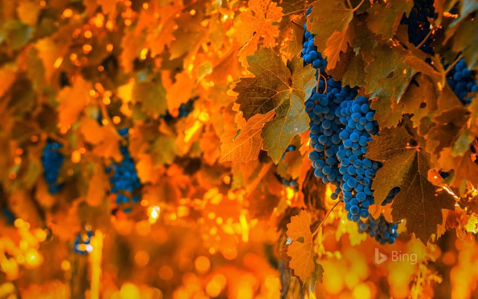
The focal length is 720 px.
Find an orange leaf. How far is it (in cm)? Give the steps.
Pixel: (301, 245)
Edge pixels: (300, 211), (302, 281)
Size in the image = sqrt((302 - 300)**2 + (281 - 211)**2) = 70 px
True size ~ 7.7 cm
Depth = focal length * true size / size in the image = 720 * 7.7 / 70 = 79.2 cm
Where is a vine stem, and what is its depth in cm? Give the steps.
Pixel: (325, 218)
Edge pixels: (312, 236), (338, 200)
Size in the image = sqrt((338 - 312)**2 + (236 - 200)**2) = 44 px
True size ~ 5.0 cm
Depth = focal length * true size / size in the image = 720 * 5.0 / 44 = 81.8 cm
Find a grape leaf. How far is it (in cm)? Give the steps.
Pixel: (409, 182)
Edge pixels: (381, 130), (432, 232)
Size in the image = sqrt((432 - 381)**2 + (232 - 130)**2) = 114 px
True size ~ 11.5 cm
Depth = focal length * true size / size in the image = 720 * 11.5 / 114 = 72.6 cm
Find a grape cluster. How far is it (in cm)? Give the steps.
Pixel: (343, 140)
Edge pixels: (307, 13), (372, 235)
Size in the image = sqrt((372 - 307)**2 + (235 - 13)**2) = 231 px
True size ~ 24.6 cm
Depth = focal length * true size / size in the image = 720 * 24.6 / 231 = 76.7 cm
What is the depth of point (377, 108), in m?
0.715
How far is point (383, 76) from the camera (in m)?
0.714
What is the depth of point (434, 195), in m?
0.718
